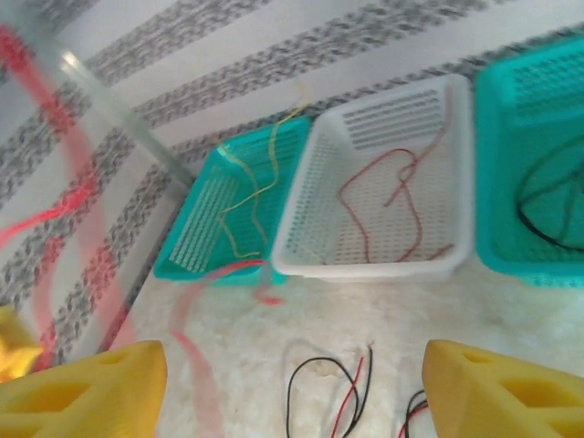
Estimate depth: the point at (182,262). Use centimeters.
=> 69.3 centimeters.
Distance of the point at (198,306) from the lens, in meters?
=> 0.694 meters.
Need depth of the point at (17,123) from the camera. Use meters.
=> 0.708 meters.
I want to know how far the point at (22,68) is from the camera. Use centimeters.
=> 72.0 centimeters.
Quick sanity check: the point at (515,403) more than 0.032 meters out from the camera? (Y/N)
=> Y.
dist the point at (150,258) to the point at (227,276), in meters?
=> 0.483 meters.
